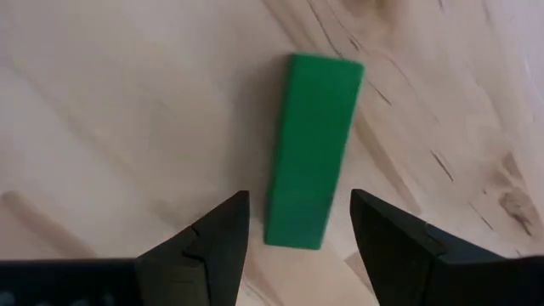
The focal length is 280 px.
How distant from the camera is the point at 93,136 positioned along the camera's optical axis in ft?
0.36

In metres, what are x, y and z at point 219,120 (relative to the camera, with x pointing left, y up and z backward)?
(0.023, 0.013, -0.110)

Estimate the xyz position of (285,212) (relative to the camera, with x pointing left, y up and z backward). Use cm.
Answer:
(-0.3, -2.5, -11.5)

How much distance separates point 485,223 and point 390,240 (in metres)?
0.10

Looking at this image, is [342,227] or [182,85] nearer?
[182,85]

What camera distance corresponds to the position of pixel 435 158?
0.407 ft

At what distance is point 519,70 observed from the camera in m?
0.11

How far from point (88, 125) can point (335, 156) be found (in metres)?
0.10

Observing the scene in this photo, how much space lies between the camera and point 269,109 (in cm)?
10.9

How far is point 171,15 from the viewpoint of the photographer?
0.10 m

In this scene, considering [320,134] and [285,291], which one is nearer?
[320,134]

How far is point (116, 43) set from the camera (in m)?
0.10

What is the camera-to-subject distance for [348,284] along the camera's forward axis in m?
0.15

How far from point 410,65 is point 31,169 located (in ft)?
0.52

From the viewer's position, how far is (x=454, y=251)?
2.37 inches

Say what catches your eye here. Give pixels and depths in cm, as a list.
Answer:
- green bar [314, 145]: 10.5 cm

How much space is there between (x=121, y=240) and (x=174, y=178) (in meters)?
0.04
